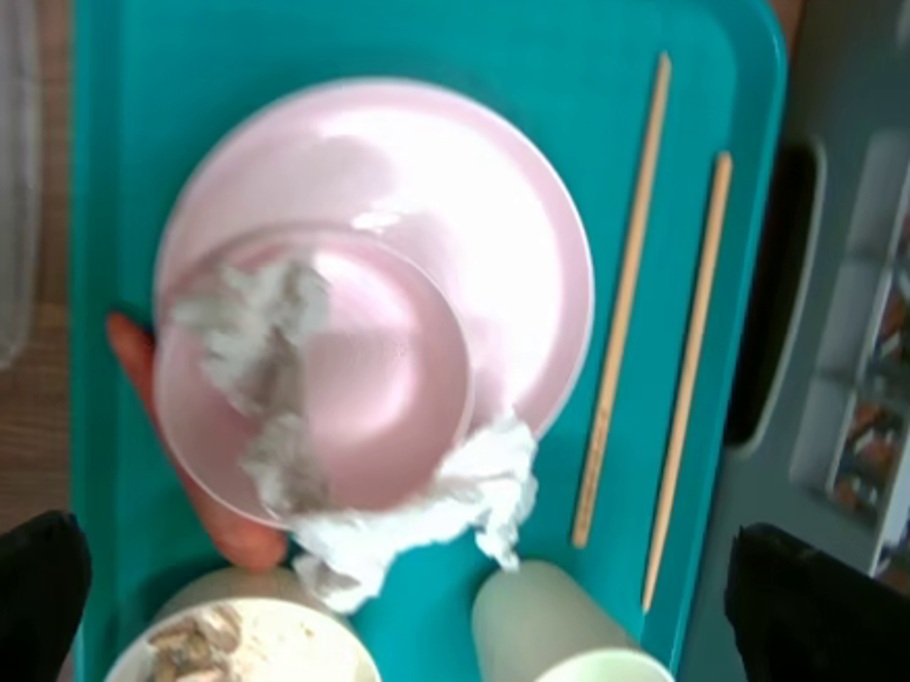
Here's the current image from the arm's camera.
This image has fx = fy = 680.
<question>For the hand to aim right at the large teal plastic tray seen at column 226, row 19, up or down according to its camera?</question>
<answer>up</answer>
<question>Please give the horizontal and the vertical move that line up the jaws with the pale pink plate seen at column 378, row 156.</question>
<answer>1.3cm to the left; 0.5cm up</answer>
<question>what depth is the white napkin seen at column 253, row 320 at</question>
<answer>about 24.5cm</answer>
<question>Gripper aimed at the white napkin seen at column 253, row 320, within 3.1cm? (Y/N)</question>
<answer>N</answer>
<question>Give the horizontal offset in the image from the fingertips to the large teal plastic tray seen at column 226, row 19.</question>
<answer>7.5cm to the left</answer>
<question>In the direction the fingers point, how far is the pale pink plate seen at column 378, row 156 ahead of the jaws?</question>
<answer>about 21.5cm</answer>
